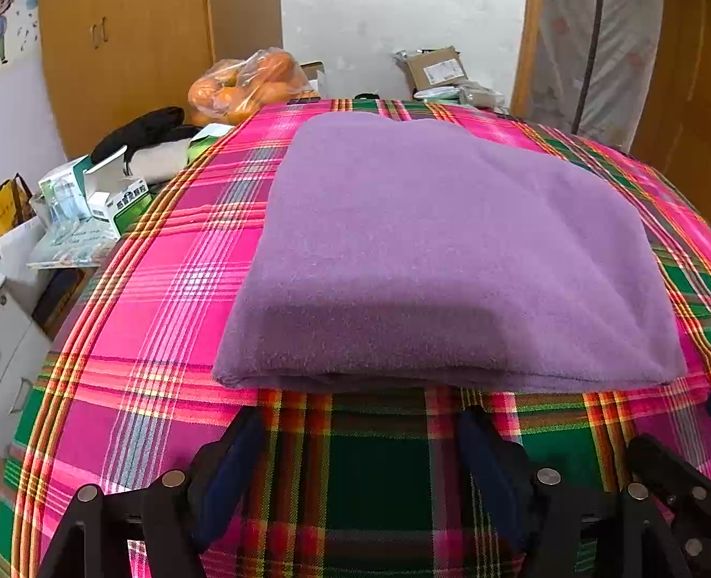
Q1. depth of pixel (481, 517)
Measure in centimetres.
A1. 9.0 cm

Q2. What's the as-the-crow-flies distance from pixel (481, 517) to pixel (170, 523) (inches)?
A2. 3.9 in

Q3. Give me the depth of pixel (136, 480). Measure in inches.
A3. 3.8 in

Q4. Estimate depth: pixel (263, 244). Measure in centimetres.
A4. 12.8 cm

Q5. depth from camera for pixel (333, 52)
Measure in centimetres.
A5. 110.9 cm

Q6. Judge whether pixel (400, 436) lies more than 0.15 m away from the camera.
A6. no

